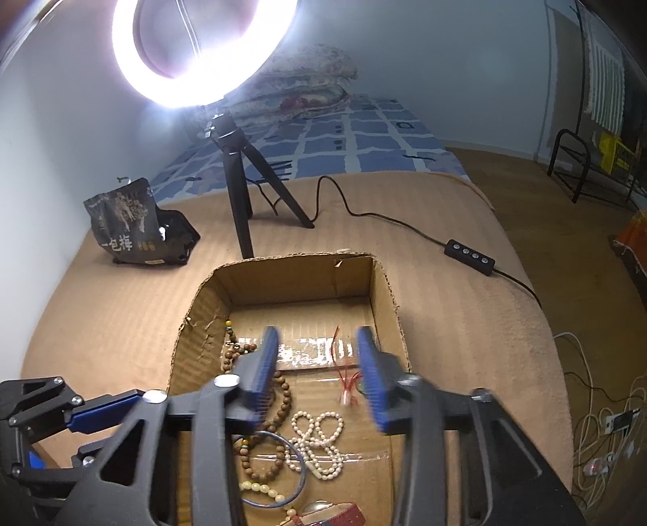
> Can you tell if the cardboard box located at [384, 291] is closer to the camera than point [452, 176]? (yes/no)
yes
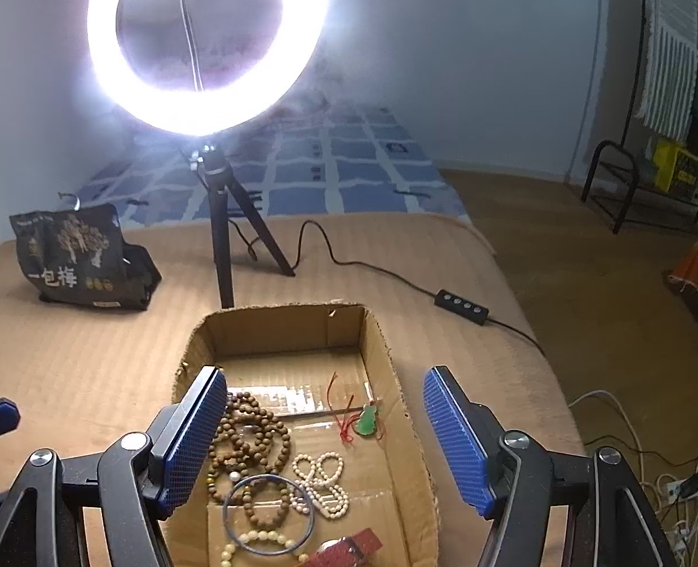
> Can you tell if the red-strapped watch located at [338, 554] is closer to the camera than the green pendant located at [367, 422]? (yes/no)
yes
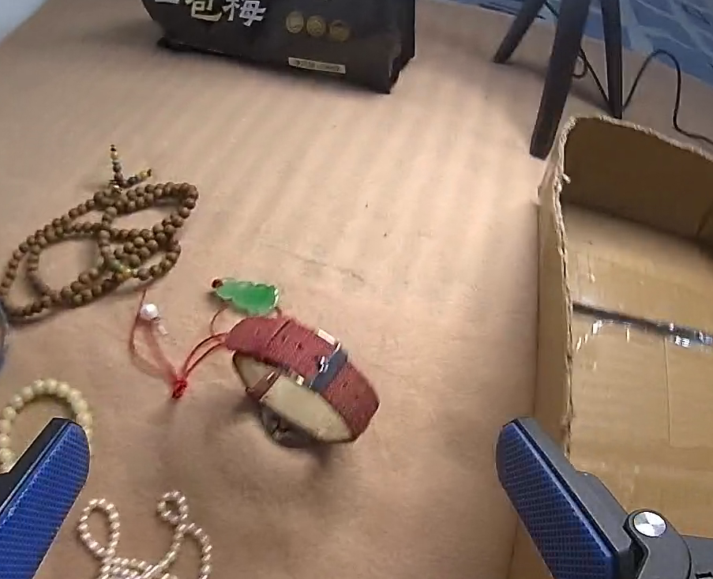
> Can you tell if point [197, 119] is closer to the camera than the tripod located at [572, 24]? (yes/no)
no
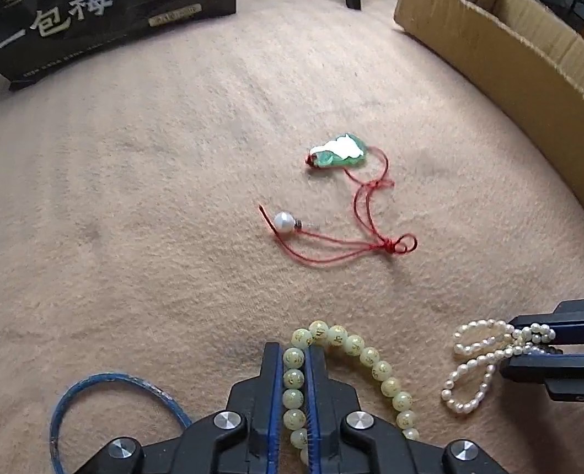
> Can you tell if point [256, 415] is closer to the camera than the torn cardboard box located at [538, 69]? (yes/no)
yes
